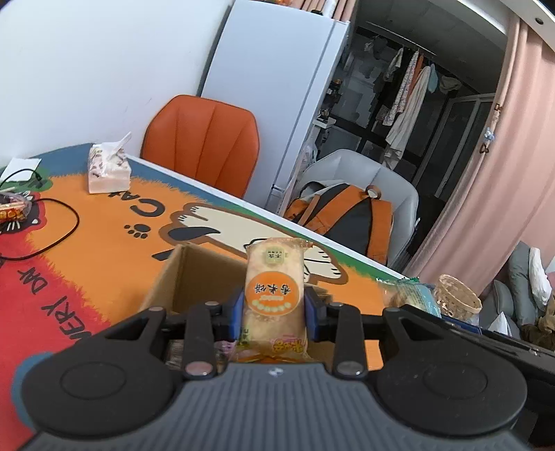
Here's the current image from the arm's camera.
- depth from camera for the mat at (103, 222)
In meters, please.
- 0.359 meters
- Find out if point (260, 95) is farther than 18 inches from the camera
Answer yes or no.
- Yes
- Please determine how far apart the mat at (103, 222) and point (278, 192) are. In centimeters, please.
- 90.7 centimeters
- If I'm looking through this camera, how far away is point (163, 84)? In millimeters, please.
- 831 millimeters
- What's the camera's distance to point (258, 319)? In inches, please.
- 4.9 inches
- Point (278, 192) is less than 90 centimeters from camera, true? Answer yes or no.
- No
